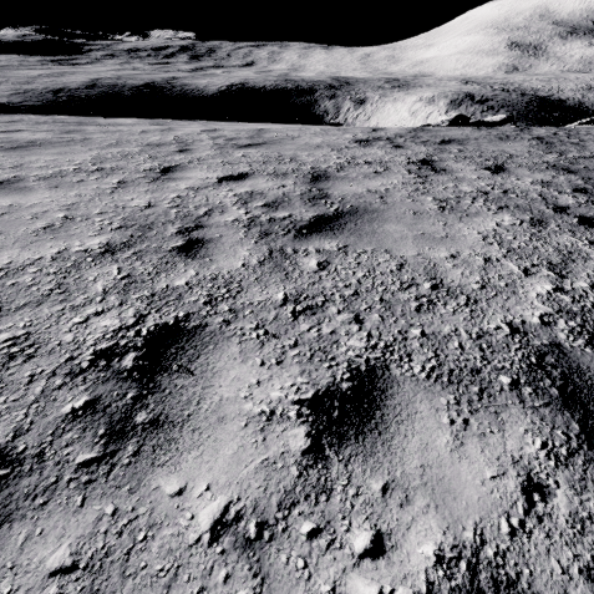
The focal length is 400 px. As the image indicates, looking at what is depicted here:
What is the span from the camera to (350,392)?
79.9 inches

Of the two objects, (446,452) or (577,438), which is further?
(577,438)

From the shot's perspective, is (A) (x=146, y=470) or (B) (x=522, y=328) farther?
(B) (x=522, y=328)

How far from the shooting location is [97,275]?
2.81 meters

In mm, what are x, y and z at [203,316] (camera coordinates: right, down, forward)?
(-592, 117, 2475)

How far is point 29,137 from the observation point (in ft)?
23.2

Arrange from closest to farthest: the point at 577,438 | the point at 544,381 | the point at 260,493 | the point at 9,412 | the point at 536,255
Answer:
the point at 260,493, the point at 9,412, the point at 577,438, the point at 544,381, the point at 536,255

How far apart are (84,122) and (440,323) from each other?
10.8m

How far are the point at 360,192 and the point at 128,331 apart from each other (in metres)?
3.53

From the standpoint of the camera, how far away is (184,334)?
7.60ft

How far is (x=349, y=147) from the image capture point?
747 centimetres

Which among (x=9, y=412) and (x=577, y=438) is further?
(x=577, y=438)

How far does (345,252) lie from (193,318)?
1.51m

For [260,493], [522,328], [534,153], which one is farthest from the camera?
[534,153]

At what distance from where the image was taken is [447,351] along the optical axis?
2.36 m

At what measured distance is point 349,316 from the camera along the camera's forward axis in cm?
259

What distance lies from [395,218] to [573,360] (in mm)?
2204

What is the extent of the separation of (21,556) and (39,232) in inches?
115

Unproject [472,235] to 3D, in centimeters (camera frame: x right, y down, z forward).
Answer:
(164, -59, 388)

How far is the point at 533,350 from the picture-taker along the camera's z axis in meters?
2.43

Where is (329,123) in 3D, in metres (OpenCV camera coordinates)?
(1.14, -6.28, 14.04)

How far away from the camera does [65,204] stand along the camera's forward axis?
13.3 ft

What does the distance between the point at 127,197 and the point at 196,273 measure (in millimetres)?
2086
